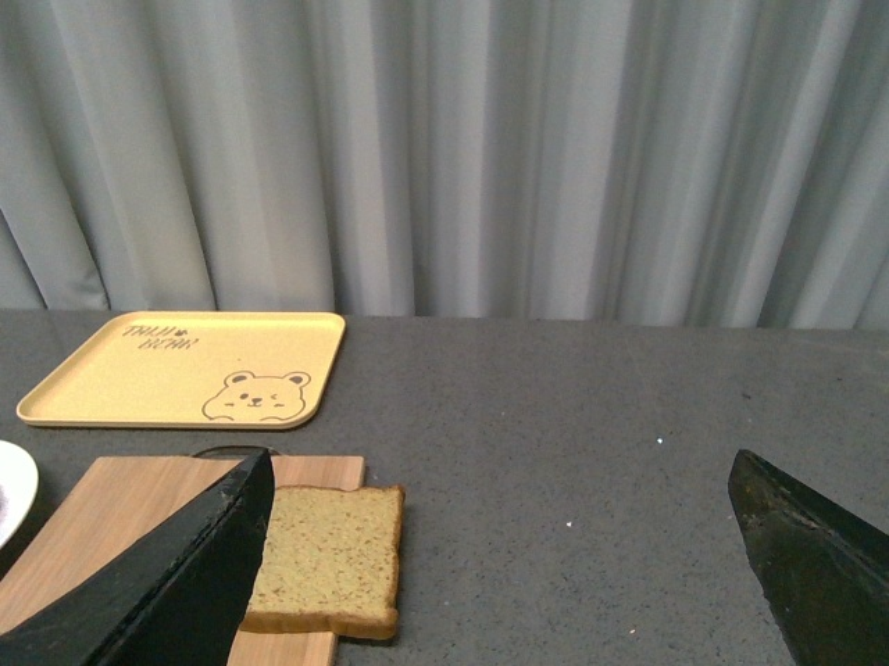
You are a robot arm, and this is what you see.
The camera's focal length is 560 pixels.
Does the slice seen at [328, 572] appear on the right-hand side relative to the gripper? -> no
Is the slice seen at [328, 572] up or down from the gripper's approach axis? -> Move down.
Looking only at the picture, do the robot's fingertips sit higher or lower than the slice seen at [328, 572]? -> The robot's fingertips are higher in the picture.
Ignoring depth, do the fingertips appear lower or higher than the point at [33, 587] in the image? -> In the image, the fingertips appear higher than the point at [33, 587].
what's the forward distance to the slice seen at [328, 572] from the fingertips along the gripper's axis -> The slice seen at [328, 572] is 17.1 centimetres ahead.
